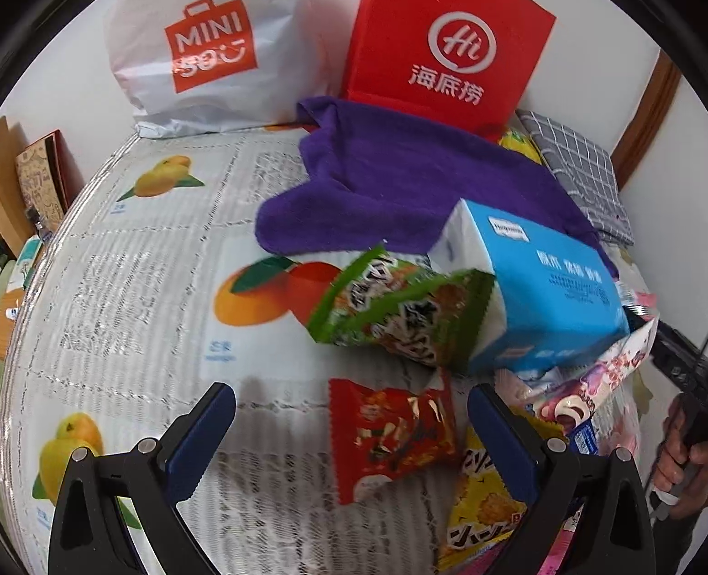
Who's closer to the camera, the spot at (x=552, y=186) or the green packet seen at (x=402, y=312)?

The green packet seen at (x=402, y=312), it seems.

Tell me the distance from the viewpoint to the yellow packet seen at (x=485, y=499). [centimetres] Roughly is fine.

I'd say 9 cm.

Estimate depth: the spot at (x=391, y=227). [centimetres] Roughly is fine.

17 cm or so.

Compute the depth of the spot at (x=521, y=308) in camera coordinates. [centimetres] Roughly is fine.

It's roughly 11 cm from the lens.

